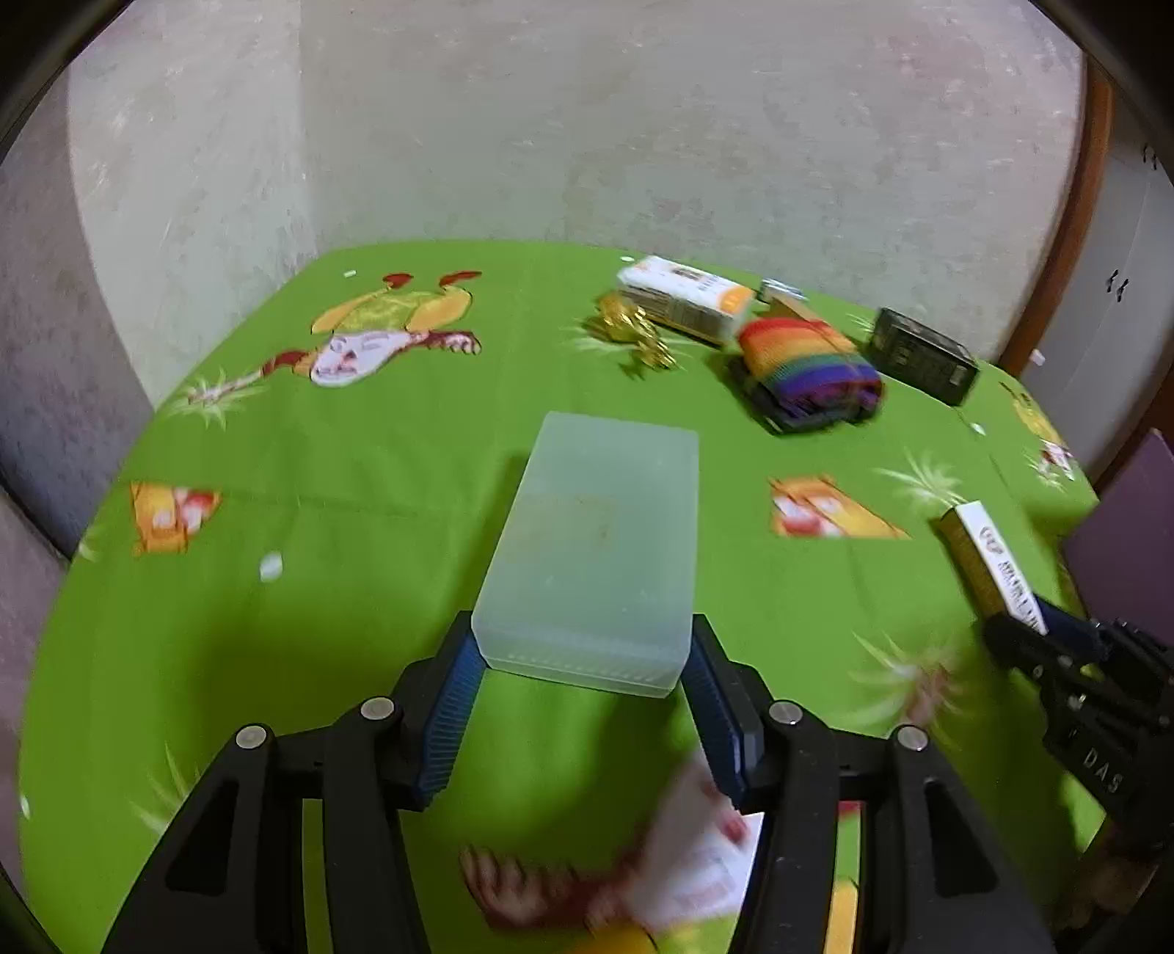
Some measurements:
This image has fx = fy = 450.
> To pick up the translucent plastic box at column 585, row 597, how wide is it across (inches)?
1.9
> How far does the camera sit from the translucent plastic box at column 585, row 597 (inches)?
4.0
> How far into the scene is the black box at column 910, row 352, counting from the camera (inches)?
9.7
